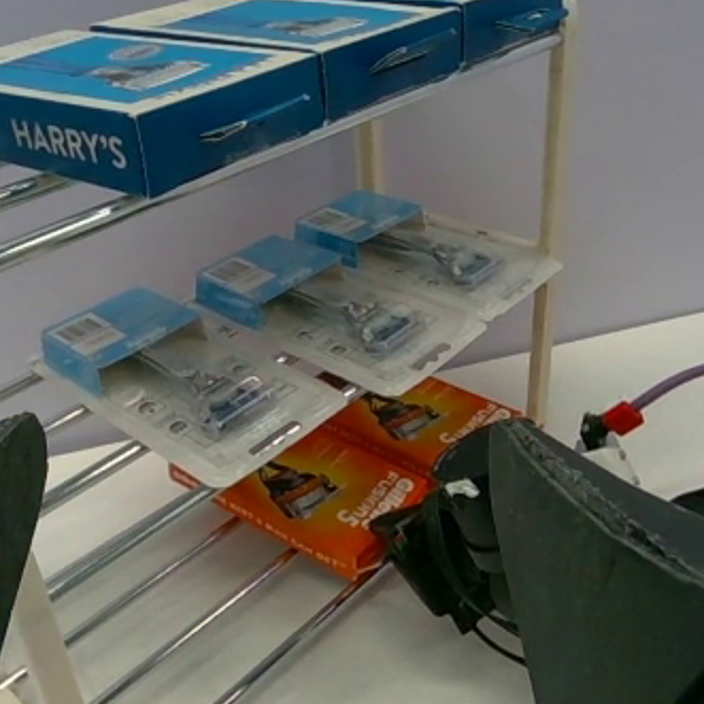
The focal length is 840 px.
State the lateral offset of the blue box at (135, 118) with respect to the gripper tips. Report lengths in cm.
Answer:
Left 5.8 centimeters.
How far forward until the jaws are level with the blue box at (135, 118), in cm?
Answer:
About 17.7 centimeters.
